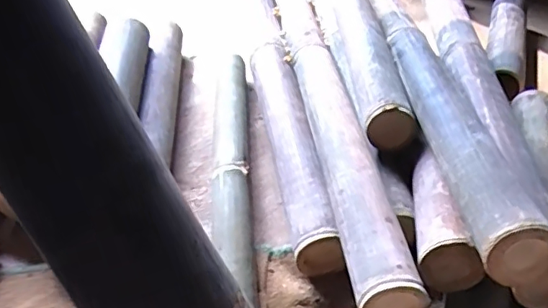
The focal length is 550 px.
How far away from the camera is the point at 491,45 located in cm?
103.1

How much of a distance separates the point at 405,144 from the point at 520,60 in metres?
0.388

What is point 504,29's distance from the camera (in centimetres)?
105.6

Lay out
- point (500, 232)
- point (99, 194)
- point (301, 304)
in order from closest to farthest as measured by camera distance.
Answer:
point (99, 194), point (500, 232), point (301, 304)

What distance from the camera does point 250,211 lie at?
81.8 cm

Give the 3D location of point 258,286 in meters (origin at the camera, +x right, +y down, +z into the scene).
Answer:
(-0.020, 0.171, 0.720)

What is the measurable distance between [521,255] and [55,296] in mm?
574

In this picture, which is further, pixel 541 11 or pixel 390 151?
pixel 541 11

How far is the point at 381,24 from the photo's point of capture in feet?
3.265

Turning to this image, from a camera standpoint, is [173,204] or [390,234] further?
[390,234]

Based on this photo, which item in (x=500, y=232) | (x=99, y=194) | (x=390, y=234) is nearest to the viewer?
(x=99, y=194)

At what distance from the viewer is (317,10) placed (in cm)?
116.3

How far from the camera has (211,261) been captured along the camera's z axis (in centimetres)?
23.0

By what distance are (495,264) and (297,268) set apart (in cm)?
29.4

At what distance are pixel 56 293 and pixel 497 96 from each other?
26.31 inches

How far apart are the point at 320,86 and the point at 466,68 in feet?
0.778

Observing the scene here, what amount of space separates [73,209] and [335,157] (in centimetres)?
54.0

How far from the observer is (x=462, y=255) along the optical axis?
1.974 ft

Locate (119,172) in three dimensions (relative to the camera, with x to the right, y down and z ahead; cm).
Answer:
(-6.0, 0.7, 21.9)

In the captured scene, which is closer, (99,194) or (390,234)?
(99,194)

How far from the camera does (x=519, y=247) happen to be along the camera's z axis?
502mm

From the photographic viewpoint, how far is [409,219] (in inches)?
28.23

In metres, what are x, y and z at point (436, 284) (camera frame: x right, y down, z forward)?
(0.190, 0.152, 0.638)
